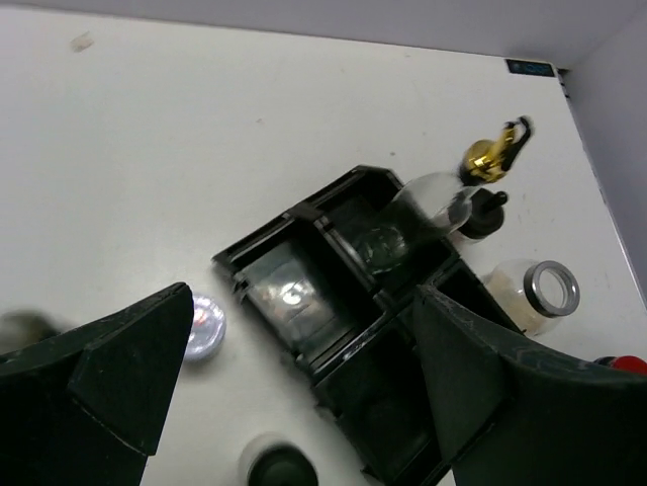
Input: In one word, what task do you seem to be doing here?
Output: Sorting
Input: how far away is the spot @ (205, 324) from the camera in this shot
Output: 14.8 inches
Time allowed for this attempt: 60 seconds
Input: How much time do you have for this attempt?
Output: 60 seconds
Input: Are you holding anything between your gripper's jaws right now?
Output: No, the jaws are open and nothing appears to be held between them.
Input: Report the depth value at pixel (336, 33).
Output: 25.6 inches
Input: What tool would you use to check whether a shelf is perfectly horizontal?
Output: A spirit level
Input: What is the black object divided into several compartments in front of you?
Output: It is a black plastic tray for holding items.
